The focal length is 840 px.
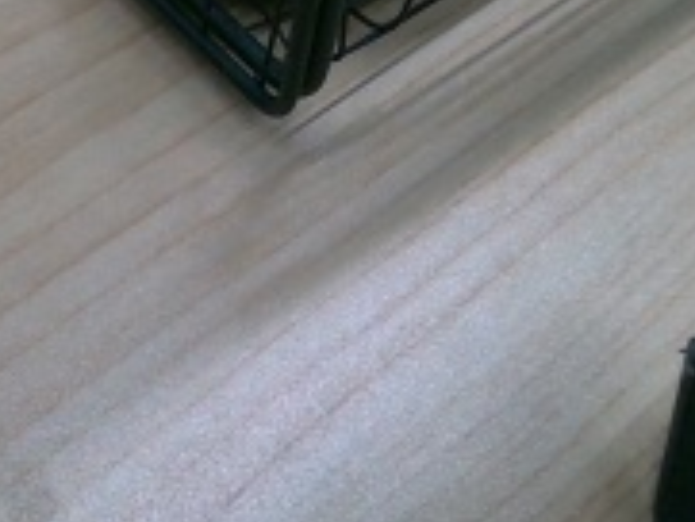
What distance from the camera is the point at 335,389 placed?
0.345ft

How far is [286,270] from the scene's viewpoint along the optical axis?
0.370ft

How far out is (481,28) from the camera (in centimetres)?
14.2

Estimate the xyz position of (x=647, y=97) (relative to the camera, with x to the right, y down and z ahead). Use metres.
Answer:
(0.043, -0.024, 0.139)

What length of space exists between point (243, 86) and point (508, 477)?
6.5 cm

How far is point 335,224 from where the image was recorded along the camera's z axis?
11.8cm

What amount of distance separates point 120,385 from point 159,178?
0.032 m

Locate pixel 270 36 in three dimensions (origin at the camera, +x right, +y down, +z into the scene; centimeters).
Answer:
(-1.2, -3.4, 13.1)

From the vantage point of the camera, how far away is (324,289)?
0.112 metres

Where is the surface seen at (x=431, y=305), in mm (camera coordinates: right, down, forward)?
(10, 6, 114)

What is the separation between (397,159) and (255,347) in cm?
3.7

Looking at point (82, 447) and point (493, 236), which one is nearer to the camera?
point (82, 447)

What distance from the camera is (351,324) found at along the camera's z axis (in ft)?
0.362

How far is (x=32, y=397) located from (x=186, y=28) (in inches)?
2.47

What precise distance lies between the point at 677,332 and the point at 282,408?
0.053 metres

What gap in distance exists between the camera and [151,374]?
0.333ft

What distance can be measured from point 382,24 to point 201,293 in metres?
0.055

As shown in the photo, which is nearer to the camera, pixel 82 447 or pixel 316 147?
pixel 82 447

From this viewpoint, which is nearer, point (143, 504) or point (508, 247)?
point (143, 504)

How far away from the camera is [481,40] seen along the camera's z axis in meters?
0.140

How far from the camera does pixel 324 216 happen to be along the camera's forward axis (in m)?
0.118
